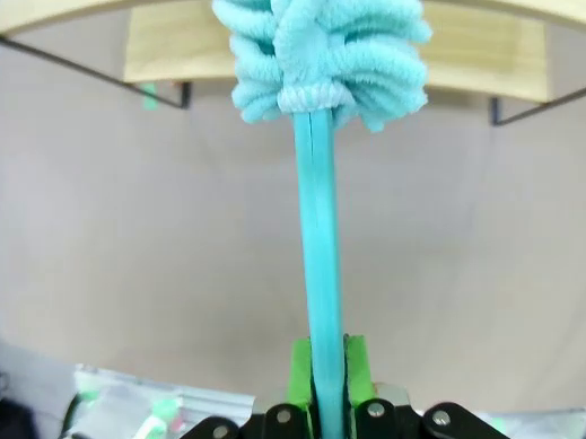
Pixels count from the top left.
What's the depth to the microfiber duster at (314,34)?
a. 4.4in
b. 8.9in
a
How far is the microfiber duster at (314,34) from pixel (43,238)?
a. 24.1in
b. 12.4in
a
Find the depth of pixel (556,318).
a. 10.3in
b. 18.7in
b
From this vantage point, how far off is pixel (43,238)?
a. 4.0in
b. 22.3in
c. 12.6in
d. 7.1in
b
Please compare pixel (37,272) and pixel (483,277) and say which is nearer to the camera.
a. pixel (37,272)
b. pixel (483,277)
b
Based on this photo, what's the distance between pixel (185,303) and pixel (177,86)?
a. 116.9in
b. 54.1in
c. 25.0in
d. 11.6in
d
